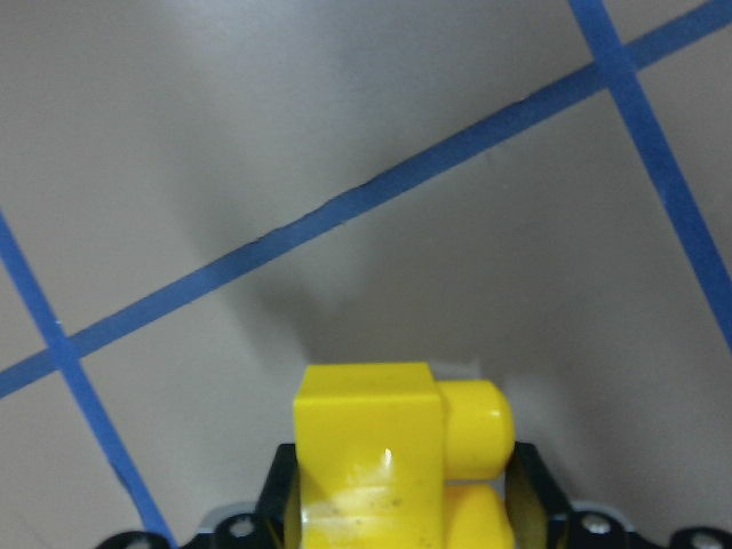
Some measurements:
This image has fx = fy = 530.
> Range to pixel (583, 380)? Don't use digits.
Twenty centimetres.
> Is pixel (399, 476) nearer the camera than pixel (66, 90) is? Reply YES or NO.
YES.
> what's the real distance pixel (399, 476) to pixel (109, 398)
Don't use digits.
Fourteen centimetres.
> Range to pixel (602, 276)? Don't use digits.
Nineteen centimetres.
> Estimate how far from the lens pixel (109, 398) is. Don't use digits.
Twenty-two centimetres.
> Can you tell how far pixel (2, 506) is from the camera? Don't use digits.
Twenty-three centimetres.
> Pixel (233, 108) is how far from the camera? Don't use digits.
Twenty centimetres.
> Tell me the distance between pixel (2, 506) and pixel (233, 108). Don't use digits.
Twenty centimetres.
